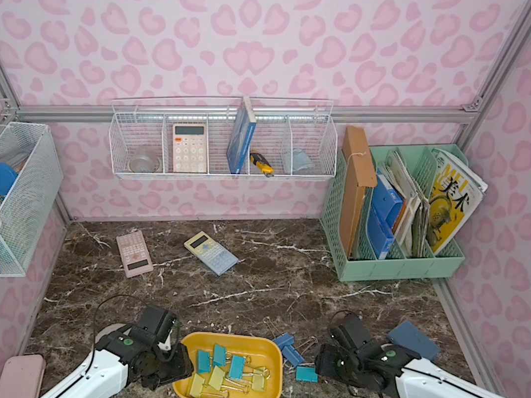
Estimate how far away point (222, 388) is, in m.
0.869
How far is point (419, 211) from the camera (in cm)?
94.4
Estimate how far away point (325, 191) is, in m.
1.196
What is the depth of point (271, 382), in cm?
87.2
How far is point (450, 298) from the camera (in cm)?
106.7
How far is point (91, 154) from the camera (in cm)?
108.7
